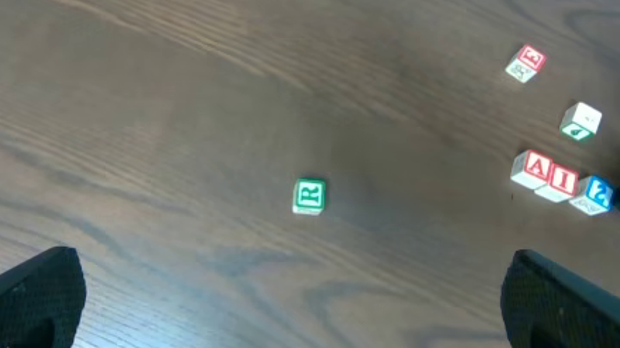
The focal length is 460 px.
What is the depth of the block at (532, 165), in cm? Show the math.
Real span ≈ 4.0 cm
Edges: (524, 186), (538, 154)
Span in the image = √((538 − 524)² + (186 − 154)²) = 35 px
Distance from the camera = focal length × real span ÷ span in the image = 460 × 4.0 ÷ 35 = 52.6 cm
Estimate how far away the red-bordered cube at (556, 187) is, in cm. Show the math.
Real span ≈ 4.0 cm
Edges: (552, 200), (564, 167)
Span in the image = √((564 − 552)² + (200 − 167)²) = 35 px
Distance from the camera = focal length × real span ÷ span in the image = 460 × 4.0 ÷ 35 = 52.6 cm
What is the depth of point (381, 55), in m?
0.582
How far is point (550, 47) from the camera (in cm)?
60.7
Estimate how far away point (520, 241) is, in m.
0.501
